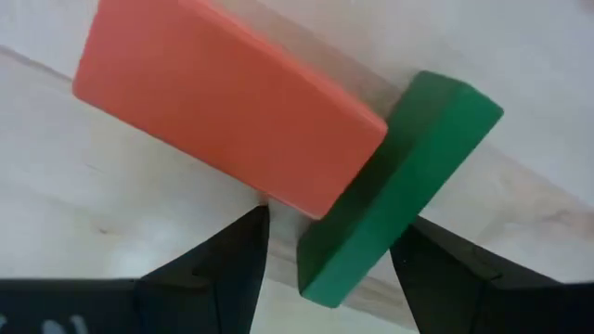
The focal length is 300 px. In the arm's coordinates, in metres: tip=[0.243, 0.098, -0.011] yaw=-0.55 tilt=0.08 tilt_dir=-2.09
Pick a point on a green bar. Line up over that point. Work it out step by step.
Green bar: at (399, 189)
Going straight down, the gripper lands at: (330, 220)
Offset right in the image ≈ 0.015 m
Offset up in the image ≈ 0.024 m
Image right, in the arm's axes = (cos(yaw), sin(yaw)) = (cos(-0.55), sin(-0.55)) = (0.853, -0.523)
Image up, in the arm's axes = (-sin(yaw), cos(yaw)) = (0.523, 0.853)
Move = offset right · image right + offset up · image up = 0.015 · (0.853, -0.523) + 0.024 · (0.523, 0.853) = (0.025, 0.013) m
Target = tip + move = (0.243, 0.098) + (0.025, 0.013) = (0.268, 0.111) m
Length of the move = √(0.025² + 0.013²) = 0.028 m
Already lined up (within 0.02 m)? 0.028 ≥ 0.02, so no
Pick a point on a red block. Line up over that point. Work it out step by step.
Red block: at (224, 122)
Going straight down, the gripper lands at: (330, 220)
Offset right in the image ≈ -0.027 m
Offset up in the image ≈ 0.046 m
Image right, in the arm's axes = (cos(yaw), sin(yaw)) = (cos(-0.55), sin(-0.55)) = (0.853, -0.523)
Image up, in the arm's axes = (-sin(yaw), cos(yaw)) = (0.523, 0.853)
Move = offset right · image right + offset up · image up = -0.027 · (0.853, -0.523) + 0.046 · (0.523, 0.853) = (0.001, 0.053) m
Target = tip + move = (0.243, 0.098) + (0.001, 0.053) = (0.244, 0.151) m
Length of the move = √(0.001² + 0.053²) = 0.053 m
Already lined up (within 0.02 m)? 0.053 ≥ 0.02, so no
